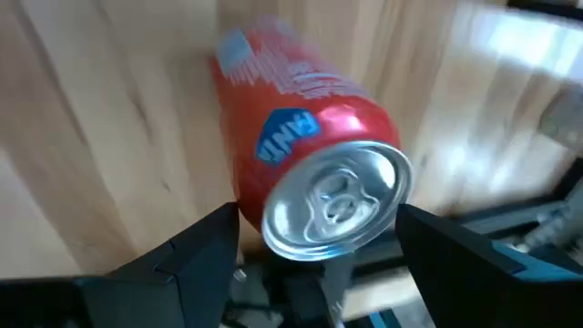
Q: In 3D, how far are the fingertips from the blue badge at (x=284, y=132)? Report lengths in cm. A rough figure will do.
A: 4
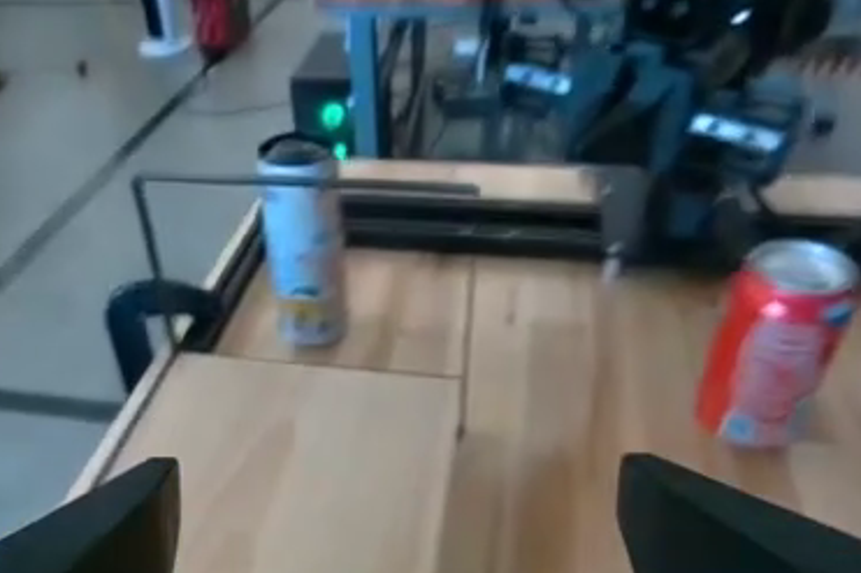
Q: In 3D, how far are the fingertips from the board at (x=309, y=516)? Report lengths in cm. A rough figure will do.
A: 31
